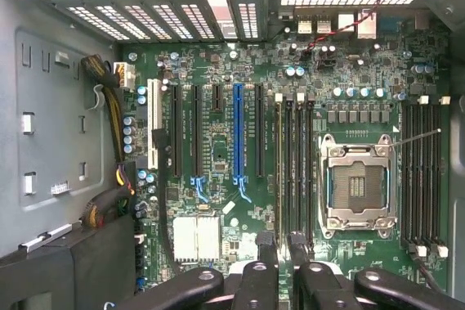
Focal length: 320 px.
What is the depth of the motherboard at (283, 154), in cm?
31.6
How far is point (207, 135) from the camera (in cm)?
31.9
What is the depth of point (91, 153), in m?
0.28
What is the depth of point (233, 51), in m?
0.32
